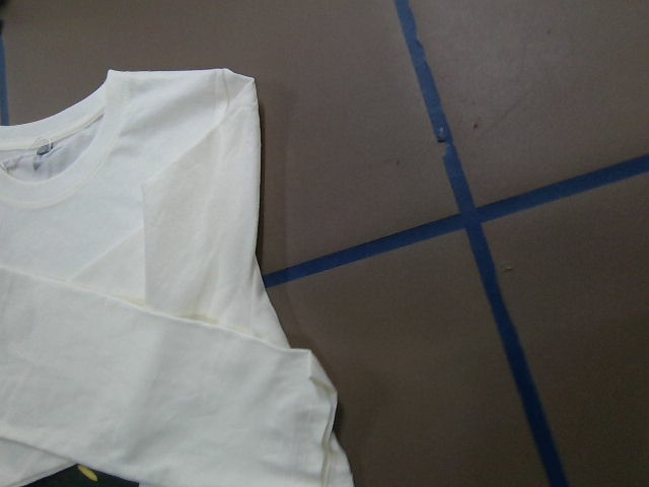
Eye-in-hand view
- relative depth the spot at pixel (160, 183) wrt the spot at pixel (577, 53) (m): 0.082
- the spot at pixel (566, 164) depth value (m): 0.282
- the spot at pixel (433, 202) camera range (m): 0.306
- the spot at pixel (249, 458) vs the spot at pixel (223, 42) closest: spot at pixel (249, 458)
- Euclidean distance the spot at pixel (129, 286) to the spot at pixel (160, 183) (m): 0.086
- camera range to the spot at pixel (129, 286) (m): 0.373
- d(the spot at pixel (249, 458), the spot at pixel (566, 164)) (m): 0.276
- the spot at pixel (433, 202) to the spot at pixel (223, 42) dist (m): 0.225
